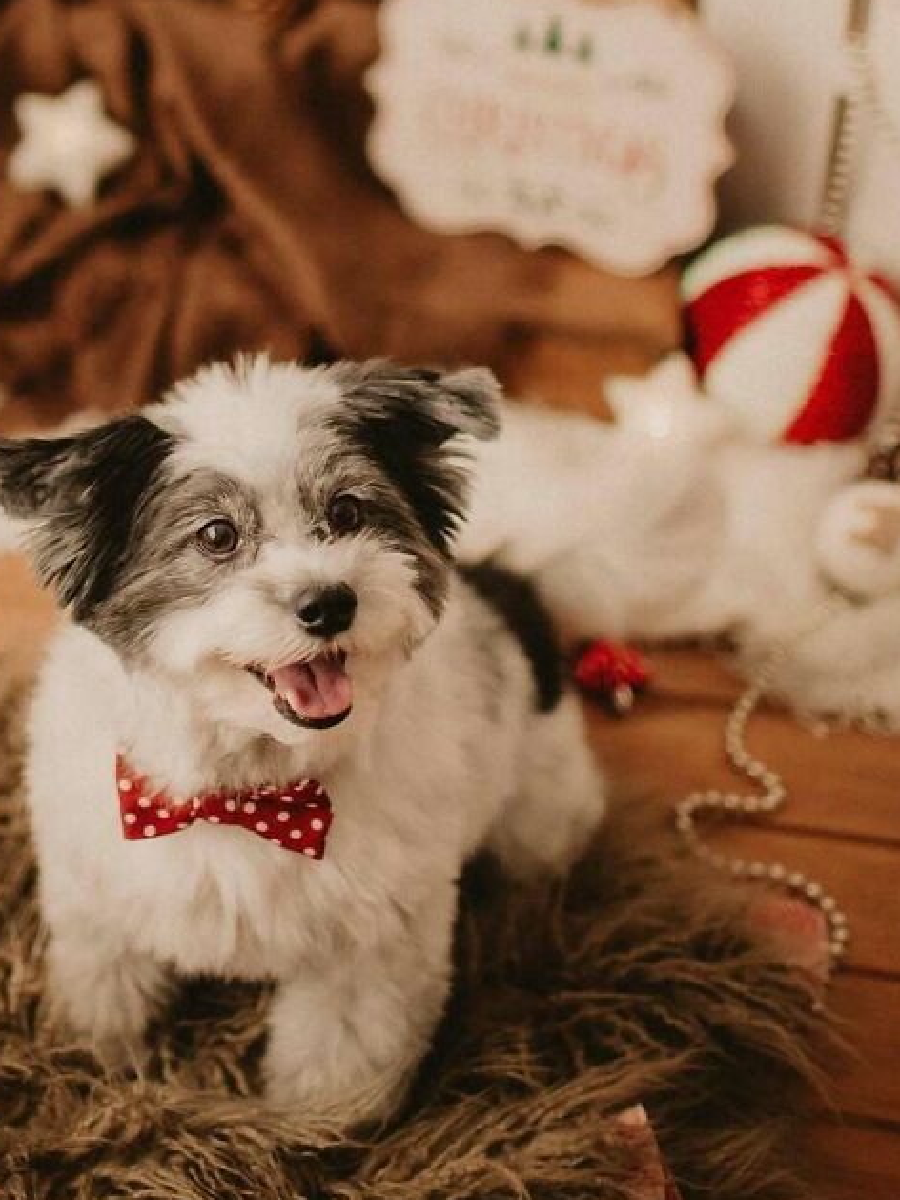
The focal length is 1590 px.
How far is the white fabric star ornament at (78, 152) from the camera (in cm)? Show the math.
Endpoints: (82, 79), (81, 208)
True span ≈ 21.0 cm
Apparent span = √((82 − 81)² + (208 − 79)²) = 129 px
Depth = focal length × true span ÷ apparent span = 1590 × 21.0 ÷ 129 = 258.8 cm
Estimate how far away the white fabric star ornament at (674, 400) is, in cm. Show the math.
Endpoints: (612, 423), (701, 387)
True span ≈ 14.5 cm
Apparent span = √((701 − 612)² + (423 − 387)²) = 96 px
Depth = focal length × true span ÷ apparent span = 1590 × 14.5 ÷ 96 = 240.2 cm
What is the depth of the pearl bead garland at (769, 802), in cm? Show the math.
Endpoints: (731, 708), (831, 972)
True span ≈ 34.2 cm
Apparent span = √((831 − 731)² + (972 − 708)²) = 282 px
Depth = focal length × true span ÷ apparent span = 1590 × 34.2 ÷ 282 = 192.8 cm
